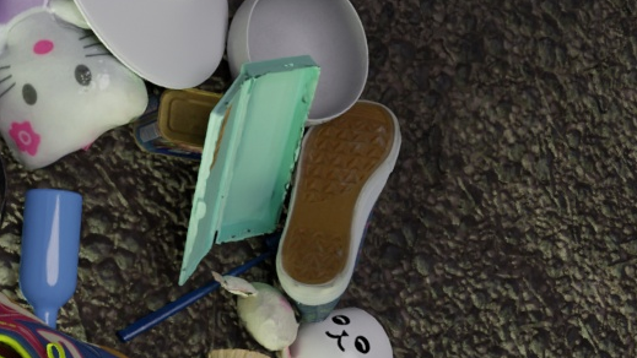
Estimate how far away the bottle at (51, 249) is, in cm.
93.9
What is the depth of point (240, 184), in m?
0.919
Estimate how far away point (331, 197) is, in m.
0.989
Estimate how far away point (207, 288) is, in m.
1.007
